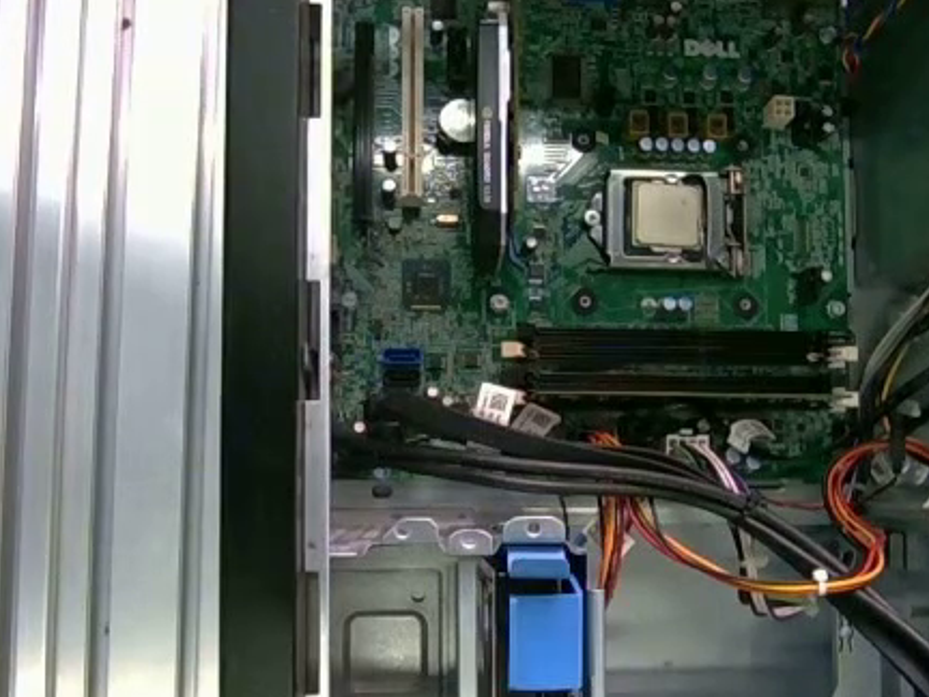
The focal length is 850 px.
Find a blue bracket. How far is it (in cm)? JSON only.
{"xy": [547, 605], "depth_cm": 23.5}
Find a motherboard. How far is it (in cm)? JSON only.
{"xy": [590, 153], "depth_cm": 38.8}
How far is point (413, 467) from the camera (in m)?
0.315
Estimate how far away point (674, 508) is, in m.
0.398
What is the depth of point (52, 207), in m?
0.385
